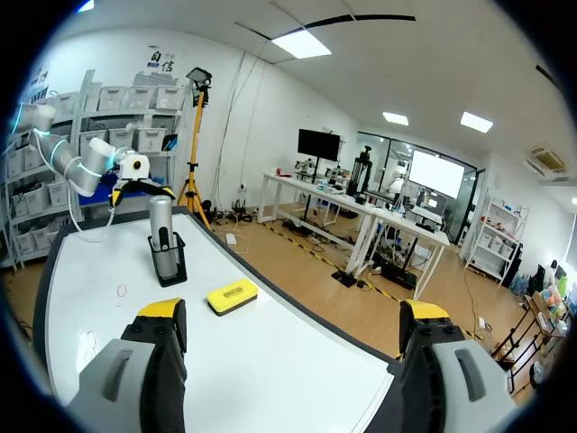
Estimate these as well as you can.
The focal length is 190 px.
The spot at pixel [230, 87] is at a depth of 2.15 m.
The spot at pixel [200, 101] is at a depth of 1.36 m.
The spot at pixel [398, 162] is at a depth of 4.89 m.
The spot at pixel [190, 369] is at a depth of 0.19 m.
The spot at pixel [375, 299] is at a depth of 1.59 m.
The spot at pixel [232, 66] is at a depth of 1.98 m.
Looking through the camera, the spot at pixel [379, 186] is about 5.43 m away.
